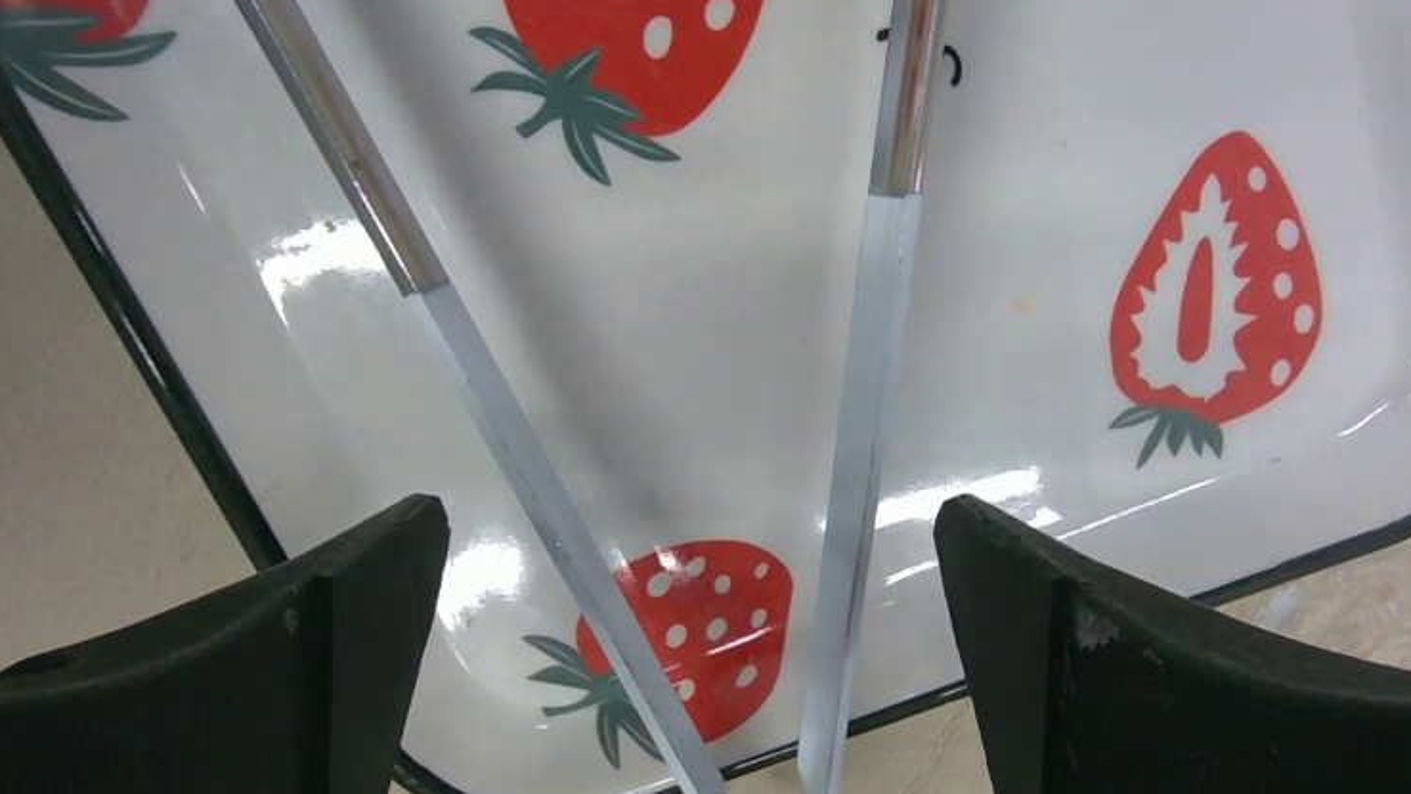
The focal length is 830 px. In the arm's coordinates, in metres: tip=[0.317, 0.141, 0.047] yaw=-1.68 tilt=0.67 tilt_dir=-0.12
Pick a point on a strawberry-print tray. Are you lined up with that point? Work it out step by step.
Strawberry-print tray: pixel (1199, 366)
Spot straight below the gripper: (692, 465)
Gap right in the picture: about 0.110 m
Gap up in the picture: about 0.021 m
Picture right, in the arm's axes = (cos(yaw), sin(yaw)) = (cos(-1.68), sin(-1.68)) = (-0.109, -0.994)
Picture up, in the arm's axes = (-sin(yaw), cos(yaw)) = (0.994, -0.109)
Move = gap right * picture right + gap up * picture up = 0.110 * (-0.109, -0.994) + 0.021 * (0.994, -0.109) = (0.009, -0.112) m
Goal = tip + move = (0.317, 0.141) + (0.009, -0.112) = (0.326, 0.029) m
Distance to move = sqrt(0.009^2 + (-0.112)^2) = 0.112 m
Lined up (within 0.02 m)? 0.112 >= 0.02, so no
